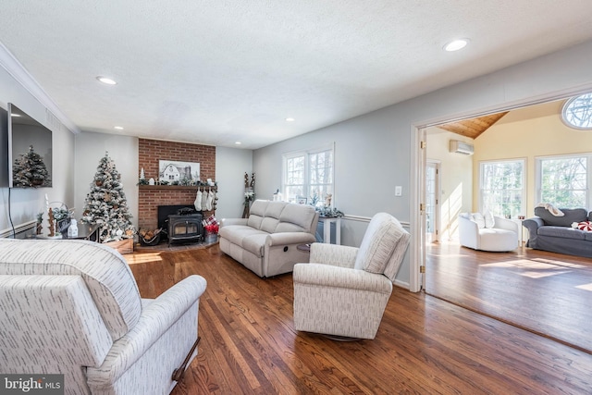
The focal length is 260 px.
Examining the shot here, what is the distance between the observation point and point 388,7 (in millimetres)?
1601

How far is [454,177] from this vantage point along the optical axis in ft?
21.4

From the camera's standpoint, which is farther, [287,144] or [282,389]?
[287,144]

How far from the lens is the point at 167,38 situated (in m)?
1.93

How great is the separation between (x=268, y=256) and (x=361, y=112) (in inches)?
94.4

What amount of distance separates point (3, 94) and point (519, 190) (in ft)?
29.2

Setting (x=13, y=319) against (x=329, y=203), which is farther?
(x=329, y=203)

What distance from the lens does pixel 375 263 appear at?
6.36 ft

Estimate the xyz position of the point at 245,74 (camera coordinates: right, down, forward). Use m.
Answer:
(-0.49, -1.20, 2.52)

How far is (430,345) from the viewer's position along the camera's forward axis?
1.99m

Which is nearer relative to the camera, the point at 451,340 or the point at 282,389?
the point at 282,389

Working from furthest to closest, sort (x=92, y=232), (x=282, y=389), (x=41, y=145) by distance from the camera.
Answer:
(x=92, y=232) > (x=41, y=145) > (x=282, y=389)

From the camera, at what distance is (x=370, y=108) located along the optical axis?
3.53m

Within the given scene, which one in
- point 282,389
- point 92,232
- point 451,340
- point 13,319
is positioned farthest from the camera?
point 92,232

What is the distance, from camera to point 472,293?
304cm

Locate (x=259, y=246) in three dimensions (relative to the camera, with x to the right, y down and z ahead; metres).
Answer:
(-0.48, 0.65, 3.43)

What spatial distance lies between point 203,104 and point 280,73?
1403 millimetres

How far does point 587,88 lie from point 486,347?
211cm

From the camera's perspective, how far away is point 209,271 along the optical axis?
147 inches

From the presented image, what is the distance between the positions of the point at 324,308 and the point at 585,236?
577cm

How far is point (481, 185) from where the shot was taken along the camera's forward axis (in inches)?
269

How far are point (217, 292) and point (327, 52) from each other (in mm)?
2697

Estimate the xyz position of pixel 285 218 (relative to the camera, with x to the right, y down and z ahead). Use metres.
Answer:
(-0.17, 0.35, 4.23)
